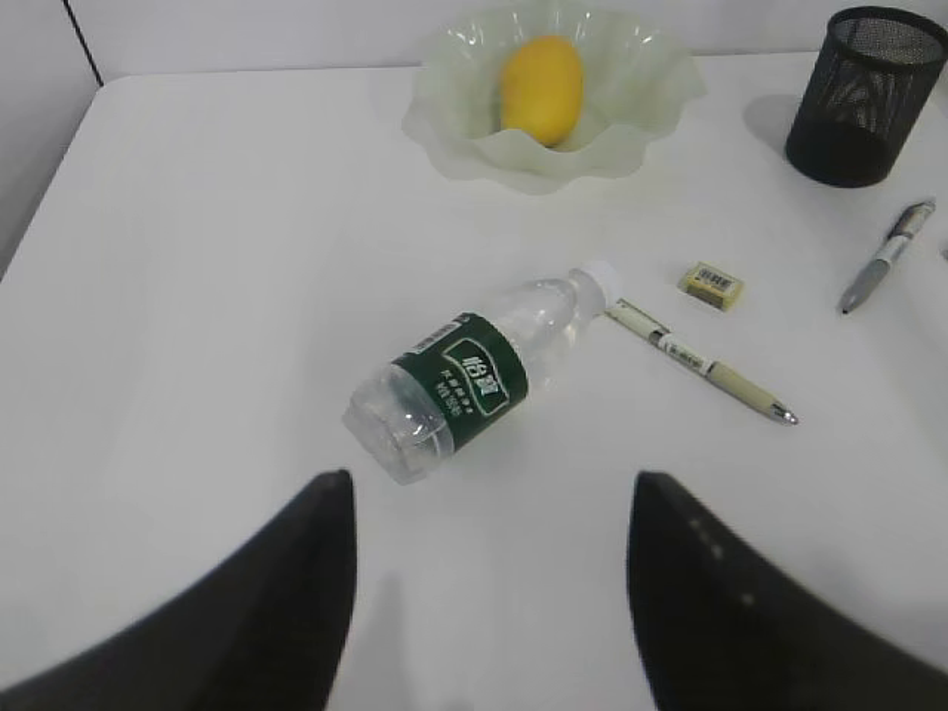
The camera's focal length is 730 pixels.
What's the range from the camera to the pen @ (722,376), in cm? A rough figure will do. Measured from the camera, the pen @ (722,376) is 43 centimetres away.
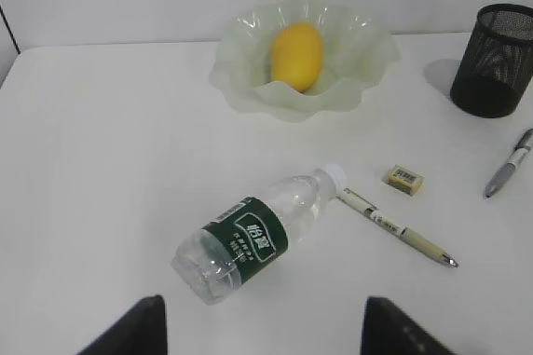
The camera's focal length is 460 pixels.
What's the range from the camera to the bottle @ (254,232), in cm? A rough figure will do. Measured from the camera, the bottle @ (254,232) is 37 centimetres away.
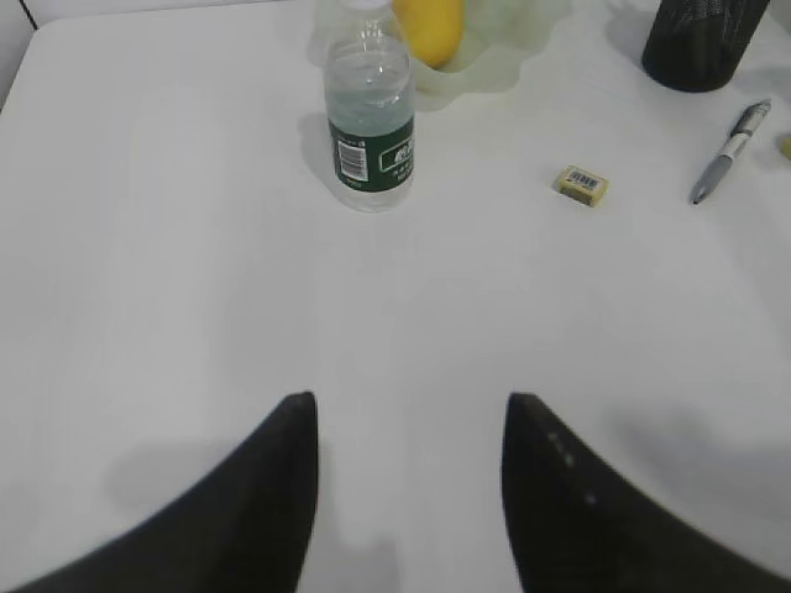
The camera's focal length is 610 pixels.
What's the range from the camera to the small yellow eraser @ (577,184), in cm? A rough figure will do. Measured from the camera, the small yellow eraser @ (577,184) is 45 centimetres away.
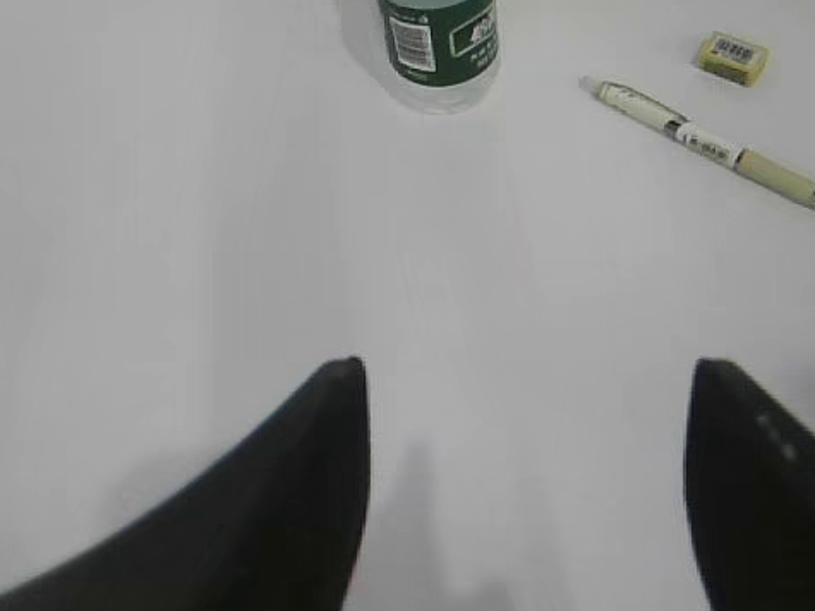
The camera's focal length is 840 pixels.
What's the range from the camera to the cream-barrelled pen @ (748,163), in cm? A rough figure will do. Measured from the camera, the cream-barrelled pen @ (748,163) is 42 centimetres away.
